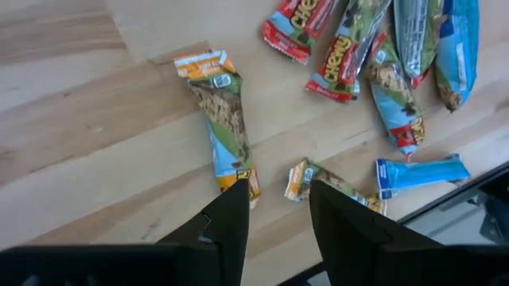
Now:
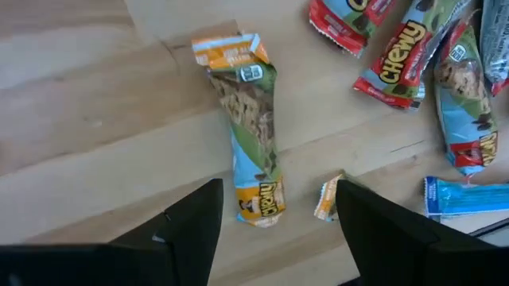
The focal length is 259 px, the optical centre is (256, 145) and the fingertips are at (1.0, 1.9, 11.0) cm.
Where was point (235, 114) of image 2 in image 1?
[211, 114]
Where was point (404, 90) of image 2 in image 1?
[343, 87]
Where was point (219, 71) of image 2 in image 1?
[196, 80]
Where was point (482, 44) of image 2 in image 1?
[399, 49]
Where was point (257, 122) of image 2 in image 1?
[229, 119]
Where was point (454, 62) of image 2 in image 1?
[378, 63]
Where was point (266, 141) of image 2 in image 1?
[239, 135]
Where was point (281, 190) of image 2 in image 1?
[255, 176]
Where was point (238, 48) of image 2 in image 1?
[210, 62]
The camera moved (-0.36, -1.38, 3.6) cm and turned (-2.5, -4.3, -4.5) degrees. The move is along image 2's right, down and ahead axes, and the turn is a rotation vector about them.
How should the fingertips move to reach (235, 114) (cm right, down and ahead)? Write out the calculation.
Match in image 1: (211, 114)
Lens distortion: small
Without the rotation = (211, 114) rotated by (2.5, 4.3, 4.5) degrees = (234, 100)
Disparity in y = 100 - 114 = -14 px
Pixels from centre = 100 - 145 = -45 px
Depth = (focal length × move down - pixels from centre × move ahead) / disparity = (259 × (-1.38) - (-45) × 3.6) / (-14) = (-357.42 - (-162)) / (-14) = -195.42 / (-14) = 14.0 cm
Right of the camera = (x - centre x) × depth / focal length = (235 - 256) × 14.0 / 259 = -1.1 cm
Down from the camera = (y - centre y) × depth / focal length = (114 - 145) × 14.0 / 259 = -1.7 cm
From the fingertips = (right, down, depth) - fingertips = (-1.1, -1.7, 14.0) - (1.0, 1.9, 11.0) = (-2.1, -3.6, 3.0) cm
Between the fingers? no
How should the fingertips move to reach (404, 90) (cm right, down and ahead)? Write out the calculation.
Match in image 1: (343, 87)
Lens distortion: small
Without the rotation = (343, 87) rotated by (2.5, 4.3, 4.5) degrees = (371, 81)
Disparity in x = 371 - 404 = -33 px
Pixels from centre = 371 - 256 = 115 px
Depth = (focal length × move right - pixels from centre × move ahead) / disparity = (259 × (-0.36) - 115 × 3.6) / (-33) = (-93.24 - 414) / (-33) = -507.24 / (-33) = 15.4 cm
Right of the camera = (x - centre x) × depth / focal length = (404 - 256) × 15.4 / 259 = 8.8 cm
Down from the camera = (y - centre y) × depth / focal length = (90 - 145) × 15.4 / 259 = -3.3 cm
From the fingertips = (right, down, depth) - fingertips = (8.8, -3.3, 15.4) - (1.0, 1.9, 11.0) = (7.8, -5.2, 4.4) cm
Between the fingers? no
